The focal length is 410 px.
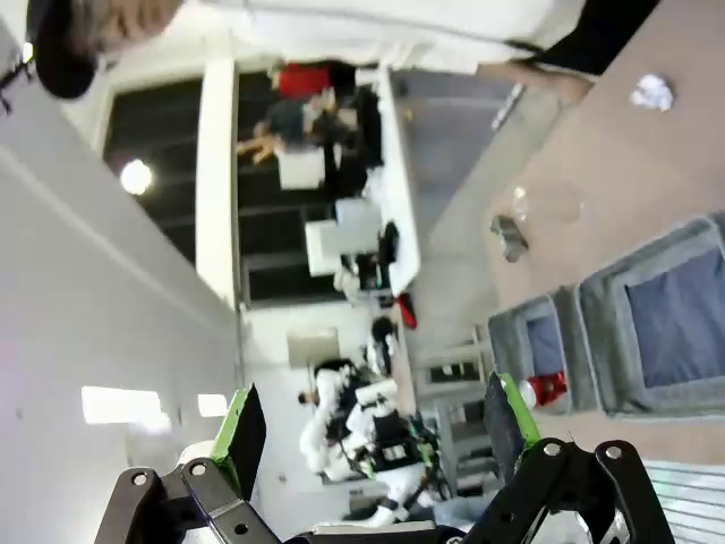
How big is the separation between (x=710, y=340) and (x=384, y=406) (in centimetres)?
56.6

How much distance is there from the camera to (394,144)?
6.668ft

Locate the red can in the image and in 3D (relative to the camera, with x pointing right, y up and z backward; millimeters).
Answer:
(546, 391), at (325, -187, -651)

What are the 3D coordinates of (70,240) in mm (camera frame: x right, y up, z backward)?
(-1649, 244, -1984)

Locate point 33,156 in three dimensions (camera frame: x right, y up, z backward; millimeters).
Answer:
(-1685, 656, -1611)

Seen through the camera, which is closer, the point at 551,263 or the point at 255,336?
the point at 551,263

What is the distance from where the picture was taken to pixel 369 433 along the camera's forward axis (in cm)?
73.5

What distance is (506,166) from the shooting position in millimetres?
2514

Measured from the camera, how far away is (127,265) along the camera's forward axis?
274.7cm

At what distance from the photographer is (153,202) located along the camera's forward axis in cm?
566.3

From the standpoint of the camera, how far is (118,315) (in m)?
2.502

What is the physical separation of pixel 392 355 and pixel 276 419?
151.24 inches

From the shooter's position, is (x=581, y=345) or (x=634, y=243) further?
(x=581, y=345)

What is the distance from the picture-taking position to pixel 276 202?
661.6cm

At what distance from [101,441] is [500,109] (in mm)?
3160

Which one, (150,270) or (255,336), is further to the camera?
(255,336)

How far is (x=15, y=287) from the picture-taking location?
1.431m

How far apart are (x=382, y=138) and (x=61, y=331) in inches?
80.56
